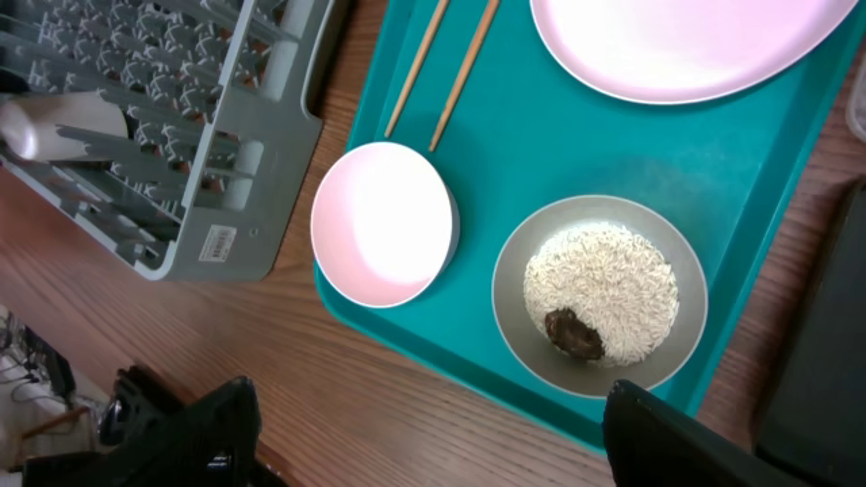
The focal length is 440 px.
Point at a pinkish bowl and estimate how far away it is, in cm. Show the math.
Pixel: (383, 223)
Edge pixels: (327, 279), (435, 171)
Span in the image = √((435 - 327)² + (279 - 171)²) = 153 px
Real span ≈ 11.7 cm
Depth = focal length × real span / span in the image = 440 × 11.7 / 153 = 33.6 cm
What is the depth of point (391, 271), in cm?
35.5
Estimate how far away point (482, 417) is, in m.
0.34
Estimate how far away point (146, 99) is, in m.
0.47
